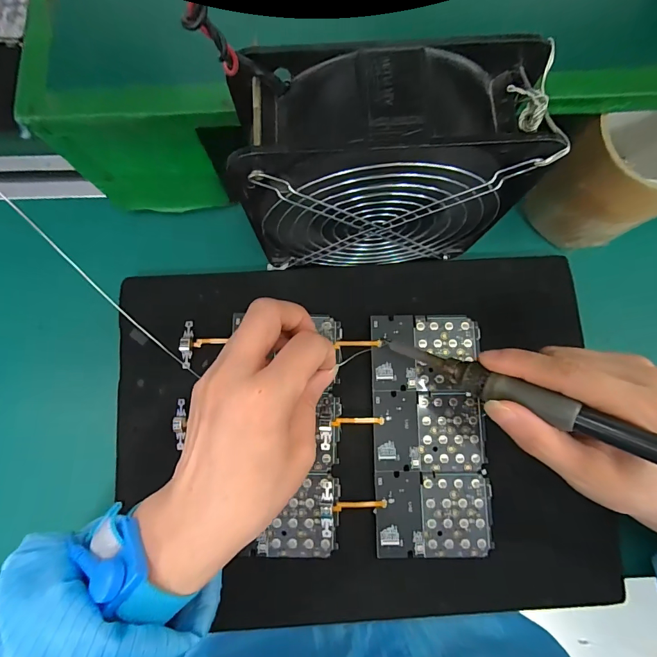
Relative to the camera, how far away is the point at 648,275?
34.0 centimetres

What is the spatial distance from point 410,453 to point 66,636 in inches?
8.02

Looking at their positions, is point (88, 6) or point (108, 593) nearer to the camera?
point (108, 593)

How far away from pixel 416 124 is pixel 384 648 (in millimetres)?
325

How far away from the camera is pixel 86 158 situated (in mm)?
238

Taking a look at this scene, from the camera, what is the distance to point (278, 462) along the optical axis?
179 mm

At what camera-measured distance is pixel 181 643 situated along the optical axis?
0.174m

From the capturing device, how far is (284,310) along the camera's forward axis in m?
0.204

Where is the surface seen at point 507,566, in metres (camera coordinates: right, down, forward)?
(0.140, 0.186, 0.291)

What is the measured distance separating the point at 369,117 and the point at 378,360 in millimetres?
165

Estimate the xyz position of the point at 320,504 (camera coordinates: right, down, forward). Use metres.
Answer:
(-0.006, 0.122, 0.258)

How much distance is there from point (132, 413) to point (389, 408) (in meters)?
0.187

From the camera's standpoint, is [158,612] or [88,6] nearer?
[158,612]

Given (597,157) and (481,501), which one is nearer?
(597,157)

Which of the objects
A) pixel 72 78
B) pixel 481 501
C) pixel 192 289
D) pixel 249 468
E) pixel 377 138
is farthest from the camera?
pixel 192 289

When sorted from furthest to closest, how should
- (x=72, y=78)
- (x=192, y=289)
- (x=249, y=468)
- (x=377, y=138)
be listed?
(x=192, y=289), (x=72, y=78), (x=249, y=468), (x=377, y=138)

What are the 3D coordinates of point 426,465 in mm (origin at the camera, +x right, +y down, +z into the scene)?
(69, 97, 263)

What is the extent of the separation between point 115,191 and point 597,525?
424 millimetres

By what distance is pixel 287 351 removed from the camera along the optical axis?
0.616ft

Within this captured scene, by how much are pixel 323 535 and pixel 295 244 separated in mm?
200

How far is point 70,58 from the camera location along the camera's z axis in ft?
0.698

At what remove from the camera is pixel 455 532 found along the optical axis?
0.839 ft

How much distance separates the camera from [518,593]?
0.286 meters
